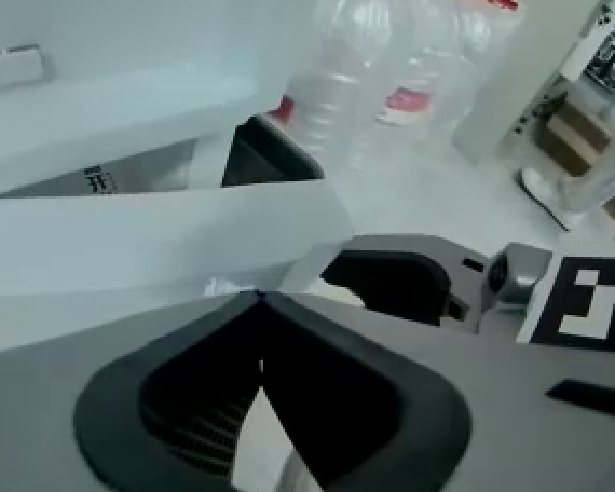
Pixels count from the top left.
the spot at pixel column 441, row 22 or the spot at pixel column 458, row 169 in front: the spot at pixel column 441, row 22
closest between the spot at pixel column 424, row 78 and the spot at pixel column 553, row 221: the spot at pixel column 424, row 78
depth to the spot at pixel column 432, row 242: 20.7 cm
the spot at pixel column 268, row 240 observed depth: 15.2 cm
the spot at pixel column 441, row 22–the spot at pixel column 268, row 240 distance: 62.9 cm
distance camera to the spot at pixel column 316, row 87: 44.6 cm
